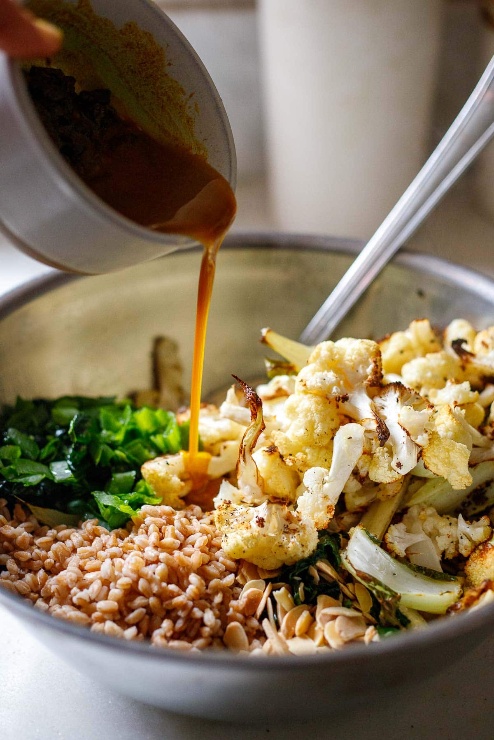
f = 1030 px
> What size is the roasted cauliflower floret seen at <265, 533> along its longest edge, in metres?
It comes to about 0.046 meters.
> How wide is the green leafy vegetable seen at <398, 578>, so I know how far to open the claw, in metres?
About 0.022 meters, judging by the image.
> Along the viewing direction, how far away is the green leafy vegetable seen at <398, 578>, in metres?
0.456 meters or so.
